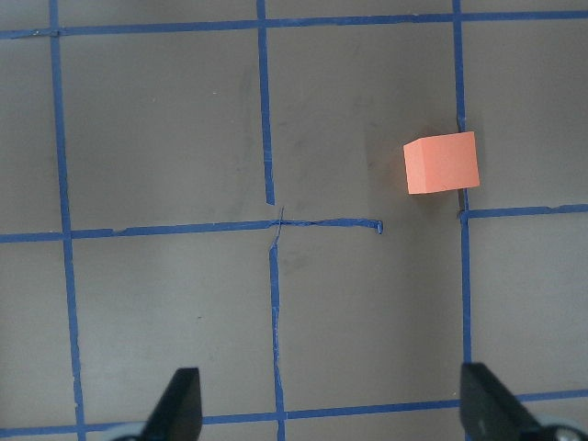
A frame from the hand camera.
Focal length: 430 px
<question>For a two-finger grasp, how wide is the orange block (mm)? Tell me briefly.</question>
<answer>Just about 79 mm.</answer>
